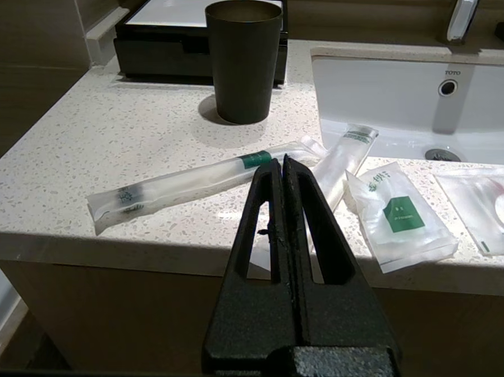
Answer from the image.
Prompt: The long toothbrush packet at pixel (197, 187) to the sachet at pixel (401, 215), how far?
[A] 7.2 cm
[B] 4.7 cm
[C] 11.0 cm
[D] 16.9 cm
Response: [D]

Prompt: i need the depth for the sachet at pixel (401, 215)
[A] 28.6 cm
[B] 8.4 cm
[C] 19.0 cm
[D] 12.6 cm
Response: [A]

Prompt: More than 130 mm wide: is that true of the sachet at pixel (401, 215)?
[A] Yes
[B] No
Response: [B]

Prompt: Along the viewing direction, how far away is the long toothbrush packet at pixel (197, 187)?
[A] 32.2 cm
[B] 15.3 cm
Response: [A]

